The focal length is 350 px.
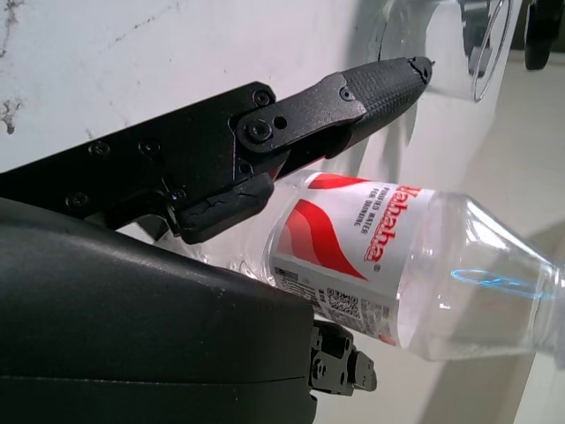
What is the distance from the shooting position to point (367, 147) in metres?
0.297

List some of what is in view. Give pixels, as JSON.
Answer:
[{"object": "bottle", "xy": [371, 256]}]
